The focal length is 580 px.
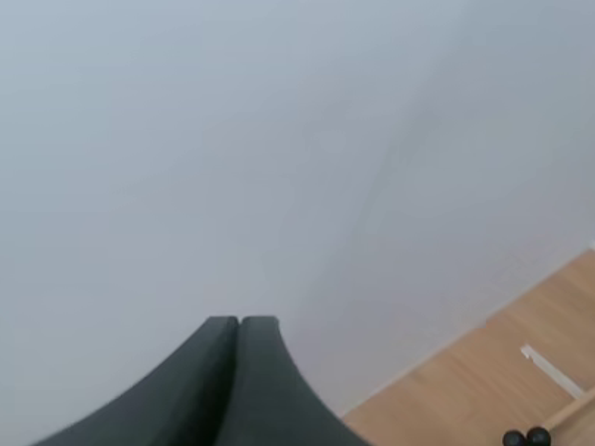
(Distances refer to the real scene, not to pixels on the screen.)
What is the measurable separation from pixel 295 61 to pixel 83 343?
28.0 cm

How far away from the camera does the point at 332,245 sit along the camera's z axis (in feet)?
1.725

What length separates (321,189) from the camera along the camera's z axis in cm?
49.3

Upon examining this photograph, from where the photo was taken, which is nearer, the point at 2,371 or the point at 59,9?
the point at 59,9

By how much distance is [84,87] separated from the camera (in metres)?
0.376

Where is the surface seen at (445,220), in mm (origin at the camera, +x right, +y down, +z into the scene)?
(148, -3, 573)

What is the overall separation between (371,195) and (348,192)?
26mm

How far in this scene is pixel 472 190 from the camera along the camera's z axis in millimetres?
569

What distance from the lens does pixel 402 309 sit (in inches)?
23.89

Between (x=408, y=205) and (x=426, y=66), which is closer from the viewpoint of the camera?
(x=426, y=66)

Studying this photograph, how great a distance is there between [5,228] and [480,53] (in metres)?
0.407

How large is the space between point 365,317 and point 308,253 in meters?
0.115

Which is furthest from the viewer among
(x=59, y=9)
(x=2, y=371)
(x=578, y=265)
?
(x=578, y=265)

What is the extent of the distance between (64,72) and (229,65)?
0.111 metres

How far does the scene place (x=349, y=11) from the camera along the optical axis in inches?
16.92

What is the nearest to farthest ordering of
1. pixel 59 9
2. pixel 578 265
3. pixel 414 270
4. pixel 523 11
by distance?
pixel 59 9
pixel 523 11
pixel 414 270
pixel 578 265

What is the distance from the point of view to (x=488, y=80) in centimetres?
51.4

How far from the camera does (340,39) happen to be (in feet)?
1.434

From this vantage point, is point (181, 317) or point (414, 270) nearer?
point (181, 317)

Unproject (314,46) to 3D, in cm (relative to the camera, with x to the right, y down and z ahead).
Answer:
(1.3, -13.4, 43.1)

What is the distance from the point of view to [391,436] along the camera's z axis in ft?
1.972

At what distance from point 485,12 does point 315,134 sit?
182 millimetres

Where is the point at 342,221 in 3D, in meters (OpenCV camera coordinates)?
(0.041, -0.002, 0.519)
